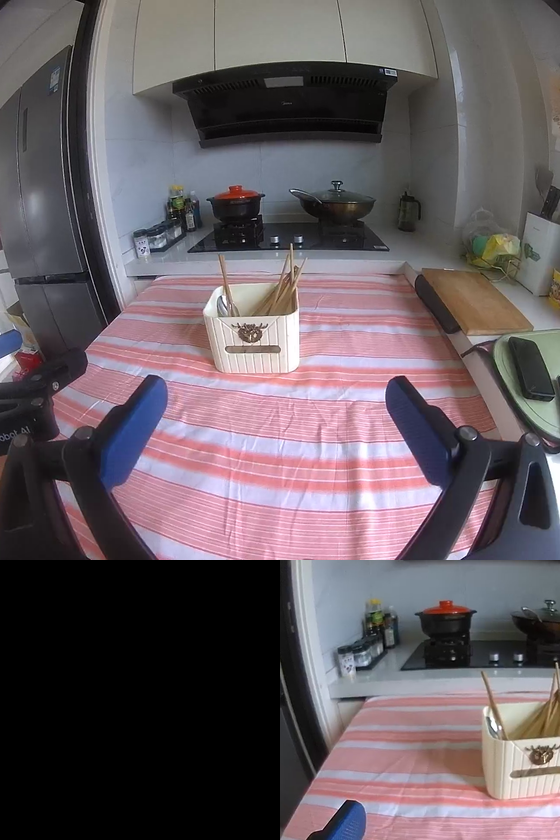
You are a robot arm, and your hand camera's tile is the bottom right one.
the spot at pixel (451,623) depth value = 100.1 cm
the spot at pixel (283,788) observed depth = 111.4 cm
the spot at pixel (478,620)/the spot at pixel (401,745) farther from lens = the spot at pixel (478,620)
